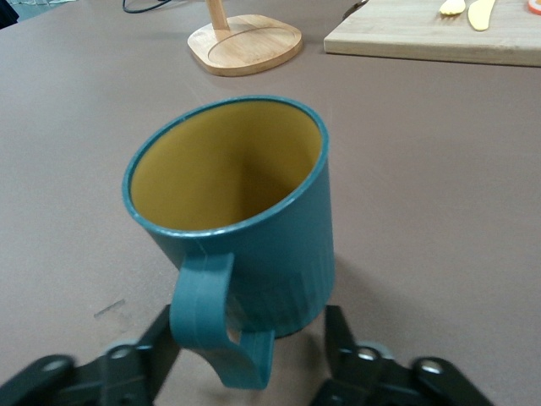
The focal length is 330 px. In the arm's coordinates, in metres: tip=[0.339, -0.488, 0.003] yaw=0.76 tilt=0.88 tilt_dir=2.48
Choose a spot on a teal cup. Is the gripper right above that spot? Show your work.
Teal cup: pixel (226, 186)
Spot straight below the gripper: (258, 341)
Offset right in the image ~ -0.007 m
Offset up in the image ~ 0.063 m
Image right, in the arm's axes = (cos(yaw), sin(yaw)) = (cos(0.76), sin(0.76)) = (0.725, 0.689)
Image up, in the arm's axes = (-sin(yaw), cos(yaw)) = (-0.689, 0.725)
Move = offset right * image right + offset up * image up = -0.007 * (0.725, 0.689) + 0.063 * (-0.689, 0.725) = (-0.048, 0.041) m
Goal = tip + move = (0.339, -0.488) + (-0.048, 0.041) = (0.291, -0.447) m
Length of the move = sqrt((-0.048)**2 + 0.041**2) = 0.063 m
Lined up (within 0.02 m)? 0.063 >= 0.02, so no
